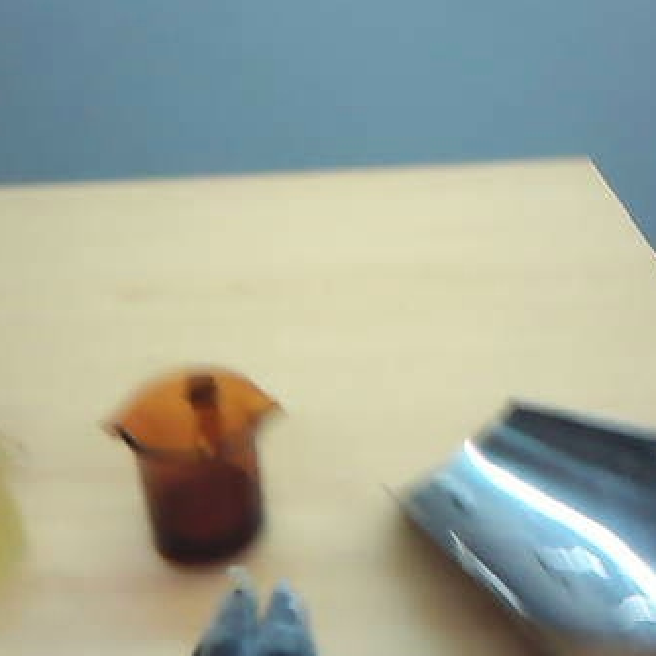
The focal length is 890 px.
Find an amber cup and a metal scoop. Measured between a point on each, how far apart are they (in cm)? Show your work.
Amber cup: at (199, 470), depth ≈ 35.0 cm
Metal scoop: at (621, 548), depth ≈ 34.8 cm
Gap in the image plane ≈ 16.7 cm
Depth gap = 35.0 − 34.8 = 0.2 cm
Distance = √(gap in the image plane² + depth gap²) = √(16.7² + 0.2²) = 16.7 cm
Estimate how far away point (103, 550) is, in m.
0.385
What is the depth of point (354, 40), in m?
1.854
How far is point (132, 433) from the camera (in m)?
0.360
